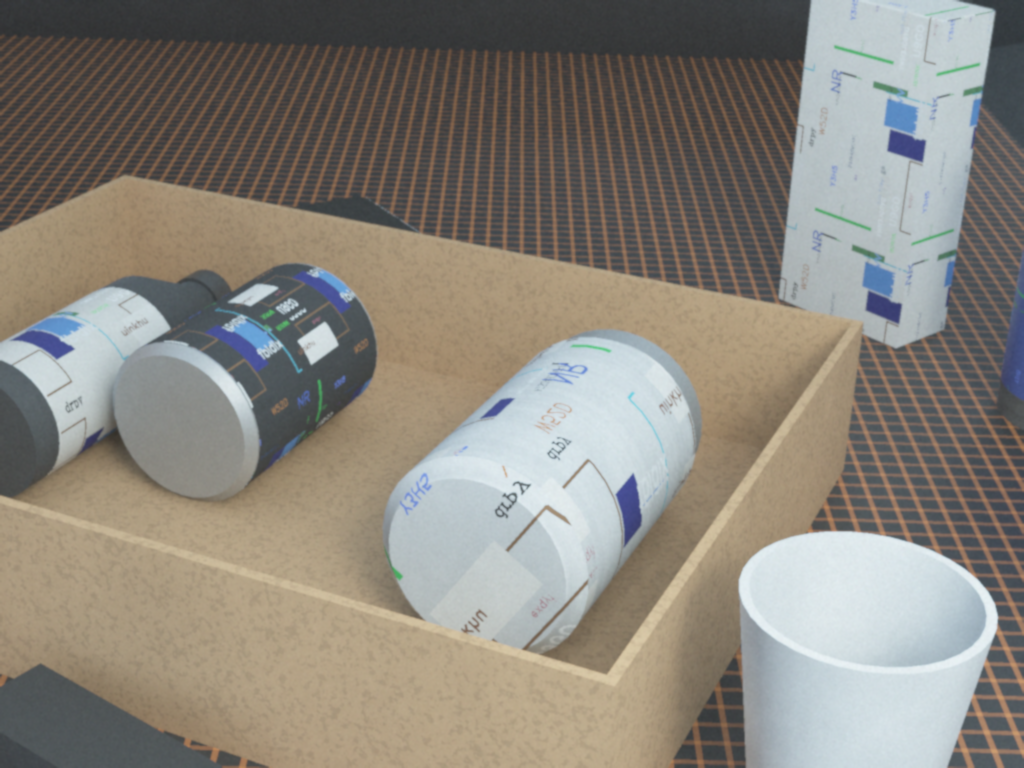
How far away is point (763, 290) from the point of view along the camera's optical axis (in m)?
0.95

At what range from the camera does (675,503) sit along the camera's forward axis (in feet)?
2.36

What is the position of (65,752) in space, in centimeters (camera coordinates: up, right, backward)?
(-11.9, -14.4, -52.8)

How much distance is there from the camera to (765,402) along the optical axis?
757mm

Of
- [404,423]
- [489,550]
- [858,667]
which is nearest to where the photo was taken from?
[858,667]

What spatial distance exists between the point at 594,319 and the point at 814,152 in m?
0.19

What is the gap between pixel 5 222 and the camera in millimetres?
1011

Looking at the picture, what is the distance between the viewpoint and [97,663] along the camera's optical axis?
0.57 m

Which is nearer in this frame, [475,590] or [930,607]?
[930,607]

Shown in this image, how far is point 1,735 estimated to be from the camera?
53.6 centimetres

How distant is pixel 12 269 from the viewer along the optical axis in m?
0.80

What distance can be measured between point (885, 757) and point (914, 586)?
6.6 centimetres

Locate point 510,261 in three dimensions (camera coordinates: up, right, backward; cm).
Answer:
(5.9, -0.1, -78.5)

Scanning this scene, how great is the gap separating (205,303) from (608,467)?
0.933 feet

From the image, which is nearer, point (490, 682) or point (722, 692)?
point (490, 682)

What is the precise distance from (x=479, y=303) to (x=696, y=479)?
0.14 meters

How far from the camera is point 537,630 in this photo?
0.59 metres
